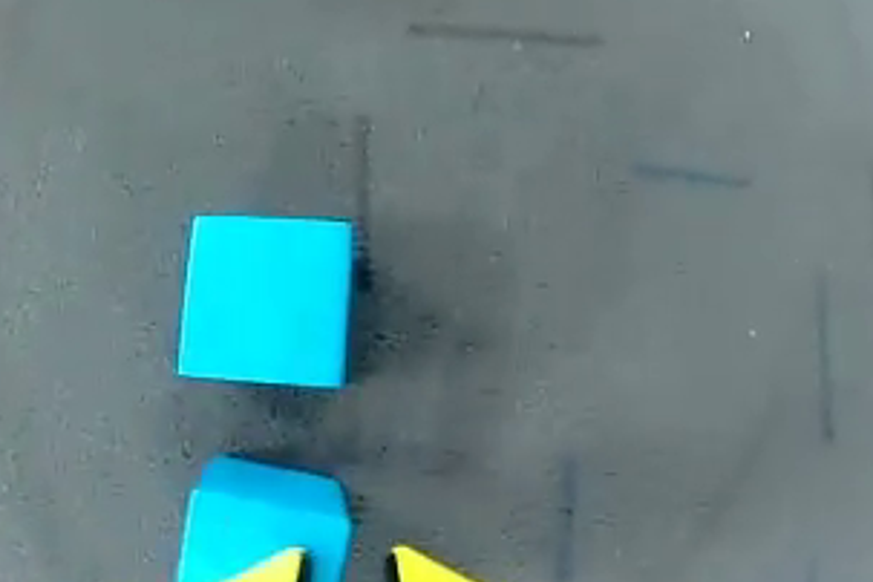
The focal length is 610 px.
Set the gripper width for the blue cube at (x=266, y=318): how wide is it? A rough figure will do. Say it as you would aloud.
Twenty-nine millimetres
